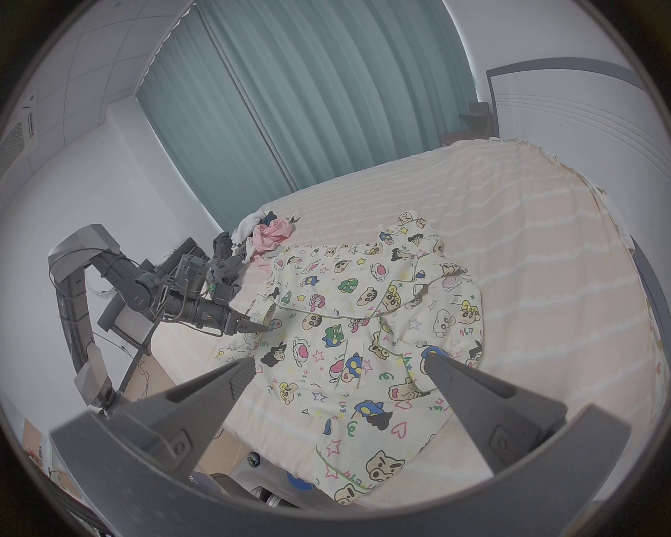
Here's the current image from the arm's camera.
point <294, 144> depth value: 139.6 centimetres
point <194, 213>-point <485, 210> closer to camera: point <485, 210>
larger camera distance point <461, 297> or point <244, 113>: point <244, 113>
